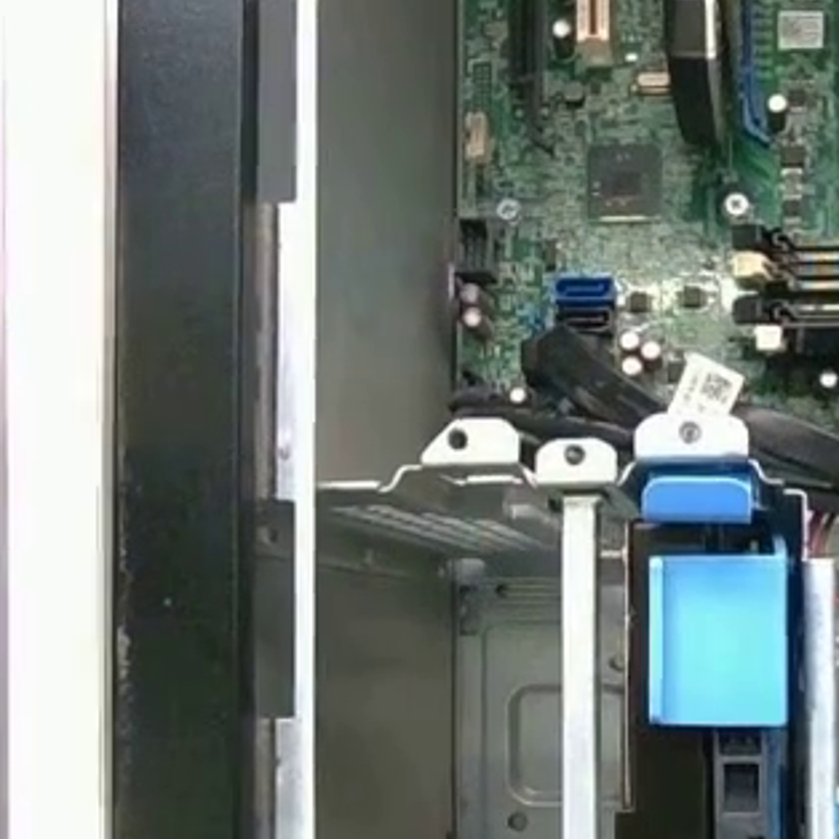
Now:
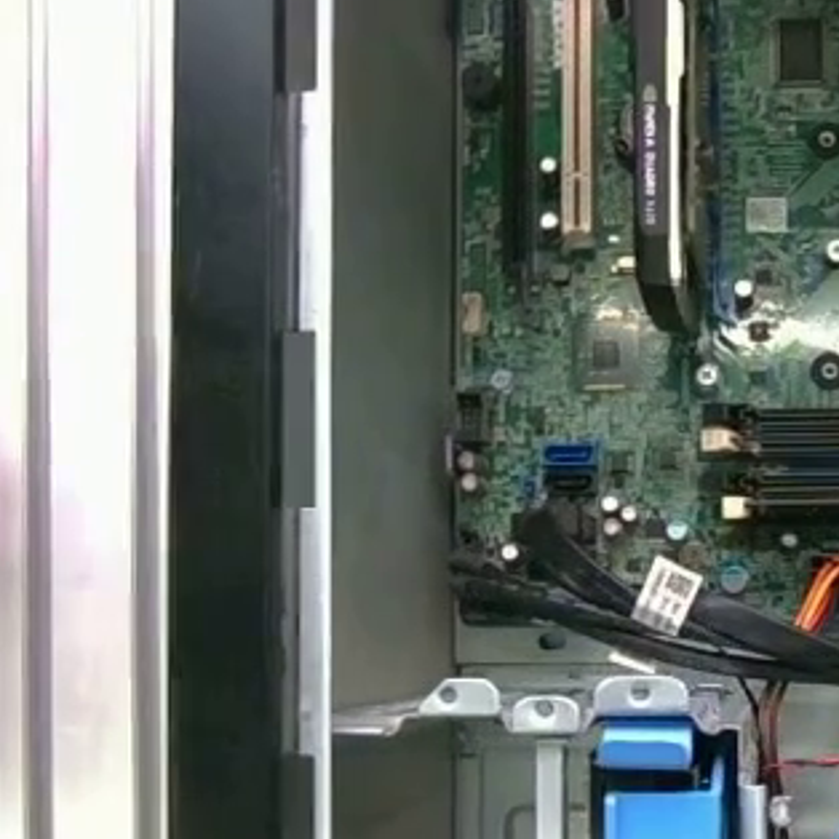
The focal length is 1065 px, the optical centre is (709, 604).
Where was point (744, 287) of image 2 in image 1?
[777, 103]
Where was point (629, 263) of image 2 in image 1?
[649, 79]
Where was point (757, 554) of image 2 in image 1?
[792, 400]
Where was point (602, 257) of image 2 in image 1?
[620, 77]
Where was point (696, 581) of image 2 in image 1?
[736, 383]
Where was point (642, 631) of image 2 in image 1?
hidden
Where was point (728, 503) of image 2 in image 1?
[761, 333]
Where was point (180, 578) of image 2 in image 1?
[131, 277]
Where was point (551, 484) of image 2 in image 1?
[564, 321]
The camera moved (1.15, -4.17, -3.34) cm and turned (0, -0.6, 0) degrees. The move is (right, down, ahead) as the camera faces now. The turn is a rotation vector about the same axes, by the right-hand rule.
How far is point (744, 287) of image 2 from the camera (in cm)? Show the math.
In image 1: (777, 103)
Lens distortion: small
Without the rotation = (777, 103) rotated by (0, 0.6, 0) degrees = (788, 103)
Disparity in y = 103 - 287 = -184 px
Pixels from centre = 103 - 604 = -501 px
Depth = (focal length · move down - pixels from centre · move ahead) / disparity = (1065 · (-4.17) - (-501) · (-3.34)) / (-184) = (-4441.05 - 1673.34) / (-184) = -6114.39 / (-184) = 33.2 cm
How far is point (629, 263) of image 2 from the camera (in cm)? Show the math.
In image 1: (649, 79)
Lens distortion: small
Without the rotation = (649, 79) rotated by (0, 0.6, 0) degrees = (660, 79)
Disparity in y = 79 - 263 = -184 px
Pixels from centre = 79 - 604 = -525 px
Depth = (focal length · move down - pixels from centre · move ahead) / disparity = (1065 · (-4.17) - (-525) · (-3.34)) / (-184) = (-4441.05 - 1753.5) / (-184) = -6194.55 / (-184) = 33.7 cm
